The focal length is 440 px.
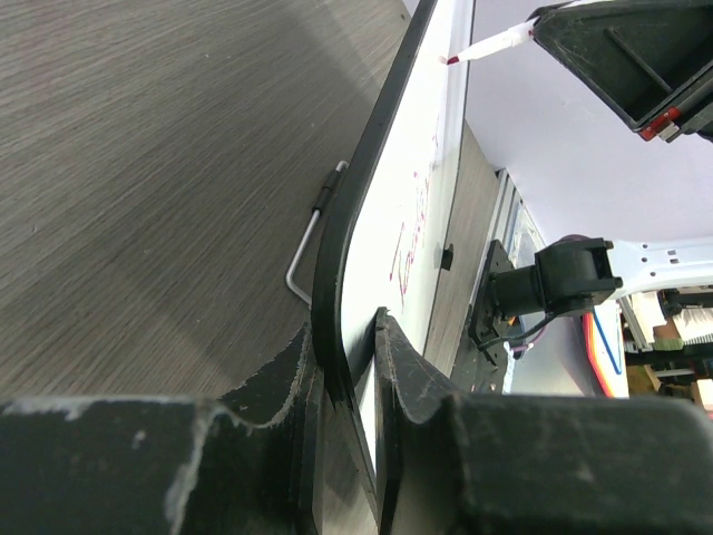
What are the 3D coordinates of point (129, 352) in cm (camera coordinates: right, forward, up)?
(-12.1, 23.0, -4.4)

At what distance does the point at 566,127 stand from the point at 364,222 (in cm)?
72.8

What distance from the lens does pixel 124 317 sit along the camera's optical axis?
0.23m

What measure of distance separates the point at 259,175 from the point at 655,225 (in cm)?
74.5

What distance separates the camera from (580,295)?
0.50 metres

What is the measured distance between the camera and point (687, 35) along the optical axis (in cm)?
22.2

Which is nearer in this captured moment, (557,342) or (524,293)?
(524,293)

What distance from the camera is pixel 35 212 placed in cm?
21.2

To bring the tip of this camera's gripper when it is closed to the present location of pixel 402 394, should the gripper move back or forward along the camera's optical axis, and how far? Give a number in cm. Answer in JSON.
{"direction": "back", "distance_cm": 7.0}

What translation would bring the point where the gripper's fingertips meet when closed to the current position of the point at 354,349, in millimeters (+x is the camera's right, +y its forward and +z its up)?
(3, -33, -3)

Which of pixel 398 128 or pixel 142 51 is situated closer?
pixel 398 128

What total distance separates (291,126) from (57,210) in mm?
206

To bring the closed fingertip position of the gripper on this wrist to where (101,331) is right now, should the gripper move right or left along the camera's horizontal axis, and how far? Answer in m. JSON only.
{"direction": "left", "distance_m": 0.128}

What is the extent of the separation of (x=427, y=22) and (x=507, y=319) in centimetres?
48.8

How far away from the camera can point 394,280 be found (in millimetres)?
167

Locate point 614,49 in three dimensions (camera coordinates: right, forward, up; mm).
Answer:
(137, 231, 118)

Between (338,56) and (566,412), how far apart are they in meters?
0.49

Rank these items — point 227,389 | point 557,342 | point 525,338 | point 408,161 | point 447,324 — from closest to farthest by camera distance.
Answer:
point 408,161
point 227,389
point 447,324
point 525,338
point 557,342

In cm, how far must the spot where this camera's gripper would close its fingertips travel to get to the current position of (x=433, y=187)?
13.3

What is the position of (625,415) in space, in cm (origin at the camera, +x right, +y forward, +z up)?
(2.1, 3.4, -1.1)

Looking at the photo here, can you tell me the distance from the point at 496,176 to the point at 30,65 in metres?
0.68

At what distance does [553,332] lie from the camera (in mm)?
776

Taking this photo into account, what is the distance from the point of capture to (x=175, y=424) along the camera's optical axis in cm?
3.3

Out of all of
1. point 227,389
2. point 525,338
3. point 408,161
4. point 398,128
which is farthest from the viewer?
point 525,338

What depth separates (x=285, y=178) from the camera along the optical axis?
1.167 feet

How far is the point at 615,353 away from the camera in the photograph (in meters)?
0.98

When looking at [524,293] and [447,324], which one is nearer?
[447,324]
